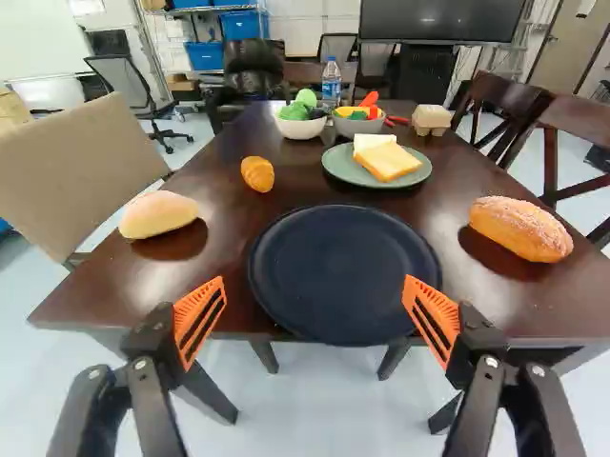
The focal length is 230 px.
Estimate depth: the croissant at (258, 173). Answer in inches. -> 18.3
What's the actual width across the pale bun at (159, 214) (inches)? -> 2.6
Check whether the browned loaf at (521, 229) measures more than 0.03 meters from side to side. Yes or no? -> Yes
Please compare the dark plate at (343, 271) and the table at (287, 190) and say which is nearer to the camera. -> dark plate
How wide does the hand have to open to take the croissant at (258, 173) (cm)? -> 6.8
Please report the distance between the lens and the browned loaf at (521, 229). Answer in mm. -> 312
